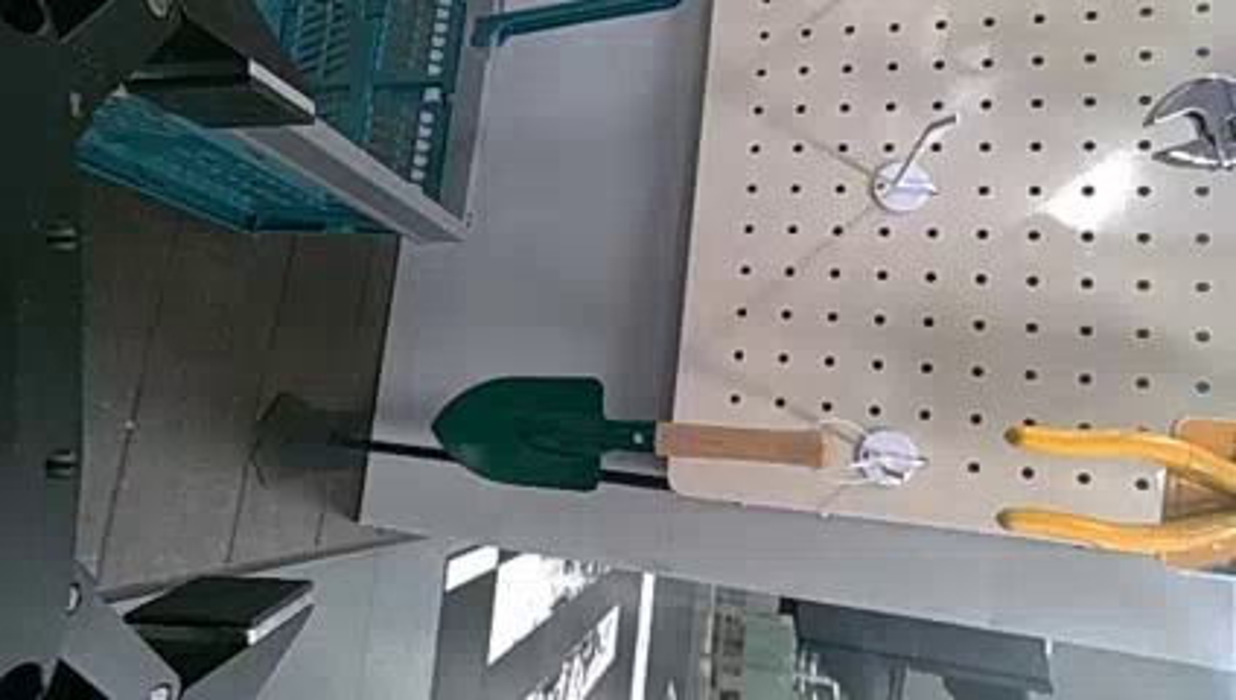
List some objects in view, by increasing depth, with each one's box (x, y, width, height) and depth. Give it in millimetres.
yellow-handled pliers: [997, 426, 239, 128], 274 mm
teal plastic basket: [79, 0, 387, 233], 377 mm
beige pegboard: [670, 0, 566, 531], 396 mm

